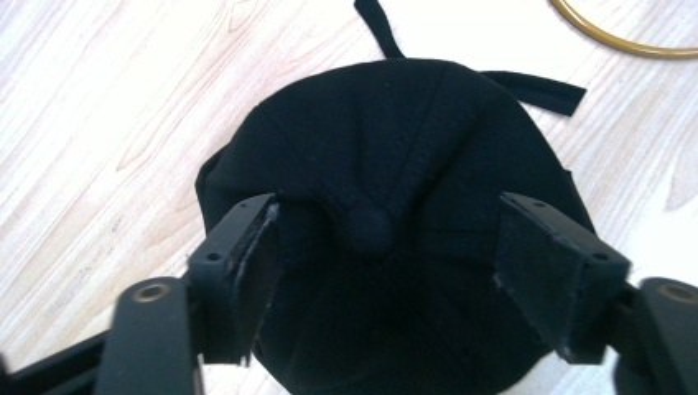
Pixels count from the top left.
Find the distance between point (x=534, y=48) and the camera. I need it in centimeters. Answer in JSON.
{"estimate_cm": 21.3}

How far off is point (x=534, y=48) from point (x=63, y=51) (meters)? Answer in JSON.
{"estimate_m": 0.335}

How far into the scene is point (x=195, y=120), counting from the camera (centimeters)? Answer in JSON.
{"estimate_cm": 24.8}

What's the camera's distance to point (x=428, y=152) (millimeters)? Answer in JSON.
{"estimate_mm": 142}

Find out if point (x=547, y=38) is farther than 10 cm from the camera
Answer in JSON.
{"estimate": true}

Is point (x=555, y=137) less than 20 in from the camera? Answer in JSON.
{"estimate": true}

